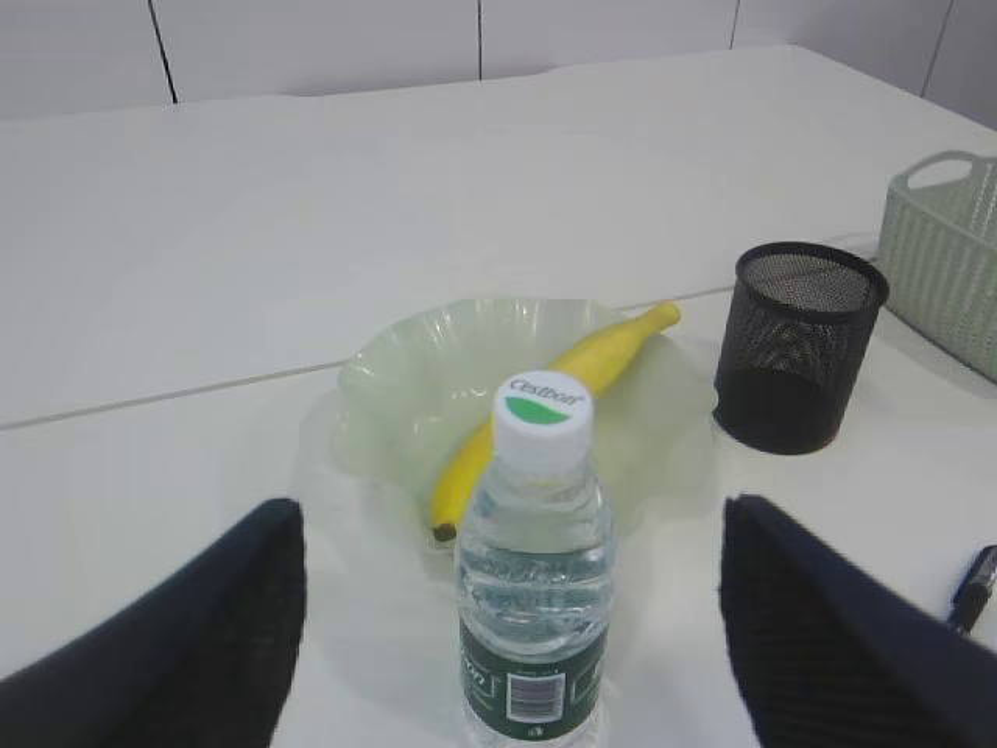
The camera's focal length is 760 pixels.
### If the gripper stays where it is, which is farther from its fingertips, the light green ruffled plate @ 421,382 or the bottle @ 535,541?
light green ruffled plate

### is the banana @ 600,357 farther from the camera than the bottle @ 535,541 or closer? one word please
farther

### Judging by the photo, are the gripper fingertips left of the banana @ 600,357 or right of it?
left

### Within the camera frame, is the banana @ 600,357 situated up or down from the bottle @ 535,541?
up

